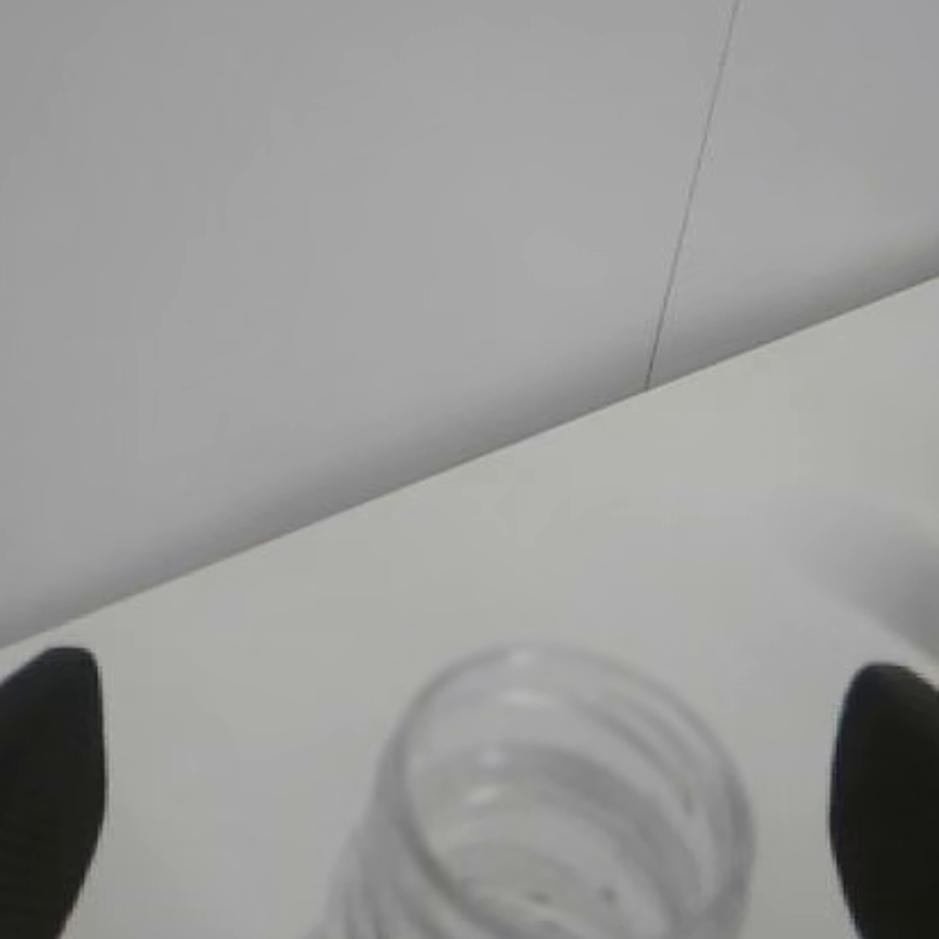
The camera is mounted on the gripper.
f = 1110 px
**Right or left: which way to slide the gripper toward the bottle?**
Measured against the claw, the bottle lies right.

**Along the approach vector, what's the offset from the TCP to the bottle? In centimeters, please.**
To be level with the bottle, the gripper must still advance 12.9 cm.

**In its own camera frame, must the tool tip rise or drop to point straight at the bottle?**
To point right at the bottle, the image-frame shift for the gripper is down.

